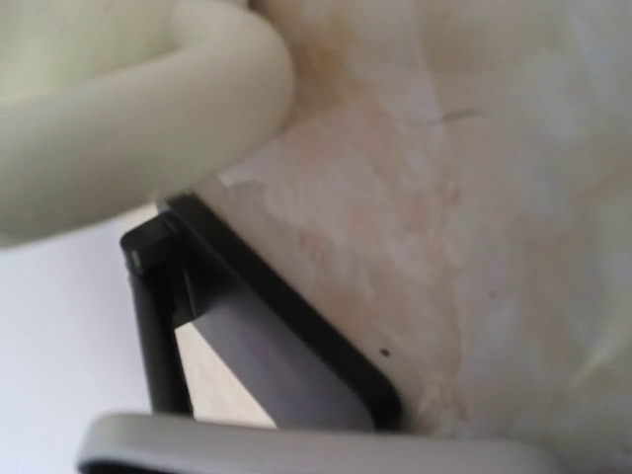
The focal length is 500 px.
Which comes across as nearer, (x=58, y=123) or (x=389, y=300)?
(x=58, y=123)

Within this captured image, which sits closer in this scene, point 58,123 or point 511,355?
point 58,123

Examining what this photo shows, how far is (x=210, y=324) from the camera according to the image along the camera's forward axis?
0.184 m

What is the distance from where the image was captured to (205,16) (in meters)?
0.075

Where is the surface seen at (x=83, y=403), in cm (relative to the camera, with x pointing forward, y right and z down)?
(47.7, -23.4, 17.0)

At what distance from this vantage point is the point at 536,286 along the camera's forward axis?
0.238ft

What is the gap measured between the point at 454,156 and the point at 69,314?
38.3 centimetres

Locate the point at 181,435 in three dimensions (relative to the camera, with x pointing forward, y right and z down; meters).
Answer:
(0.064, -0.017, 0.027)

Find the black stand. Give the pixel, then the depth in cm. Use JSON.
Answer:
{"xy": [267, 341], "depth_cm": 14.7}

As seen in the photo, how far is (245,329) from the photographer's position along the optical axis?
0.515 ft

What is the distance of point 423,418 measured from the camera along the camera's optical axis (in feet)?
0.374

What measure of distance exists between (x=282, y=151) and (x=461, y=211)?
50mm

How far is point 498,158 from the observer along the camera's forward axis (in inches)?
2.71

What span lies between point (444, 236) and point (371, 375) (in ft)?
0.162

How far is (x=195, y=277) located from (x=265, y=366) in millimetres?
40

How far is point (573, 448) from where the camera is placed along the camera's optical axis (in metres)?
0.078

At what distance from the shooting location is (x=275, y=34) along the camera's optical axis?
0.238 feet

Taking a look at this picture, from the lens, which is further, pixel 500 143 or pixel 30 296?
pixel 30 296
